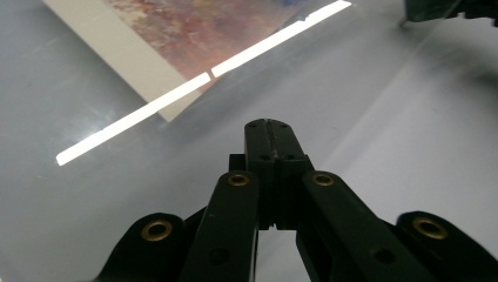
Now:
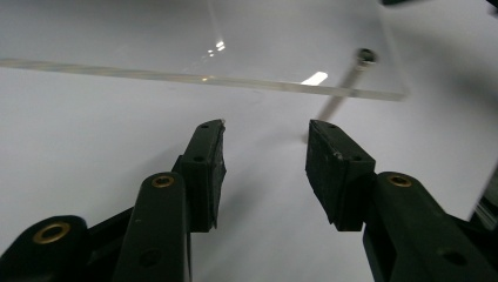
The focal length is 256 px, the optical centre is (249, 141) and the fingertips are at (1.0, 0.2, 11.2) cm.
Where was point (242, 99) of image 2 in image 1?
[319, 133]
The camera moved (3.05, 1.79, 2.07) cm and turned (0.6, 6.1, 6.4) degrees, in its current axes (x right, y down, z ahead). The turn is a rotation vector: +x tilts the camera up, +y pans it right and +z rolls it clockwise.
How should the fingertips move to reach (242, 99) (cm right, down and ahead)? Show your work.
Same point in image 1: (319, 133)
Lens distortion: small
With the camera's turn undone = (319, 133) rotated by (-0.6, -6.1, -6.4) degrees = (289, 130)
Parallax in x = 289 - 242 = 47 px
Pixels from centre = 289 - 249 = 40 px
Depth = (focal length × move right - pixels from centre × move ahead) / parallax = (256 × 3.05 - 40 × 2.07) / 47 = (780.8 - 82.8) / 47 = 698 / 47 = 14.9 cm
Right of the camera = (x - centre x) × depth / focal length = (242 - 249) × 14.9 / 256 = -0.4 cm
Down from the camera = (y - centre y) × depth / focal length = (99 - 141) × 14.9 / 256 = -2.4 cm
From the fingertips = (right, down, depth) - fingertips = (-0.4, -2.4, 14.9) - (1.0, 0.2, 11.2) = (-1.4, -2.6, 3.7) cm
If I closed now, would that point be between the fingertips? no
